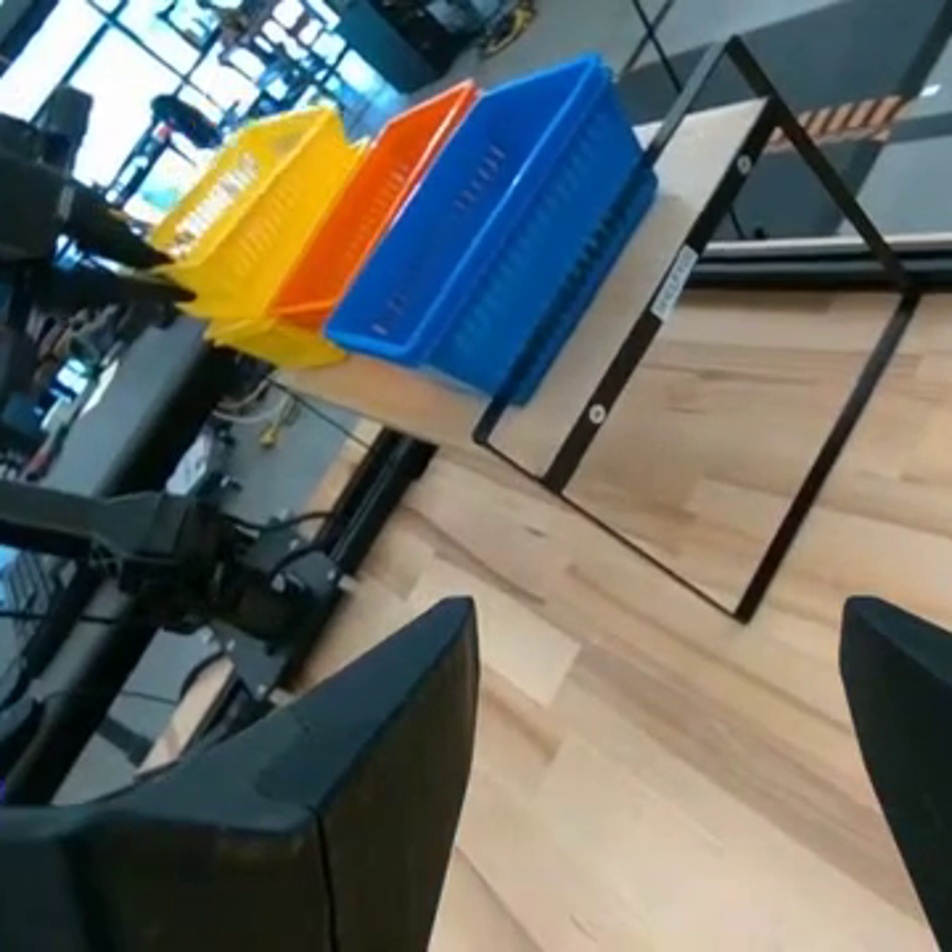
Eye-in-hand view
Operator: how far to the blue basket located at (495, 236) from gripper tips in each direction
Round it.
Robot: left: 0.05m, up: 0.03m and forward: 0.26m
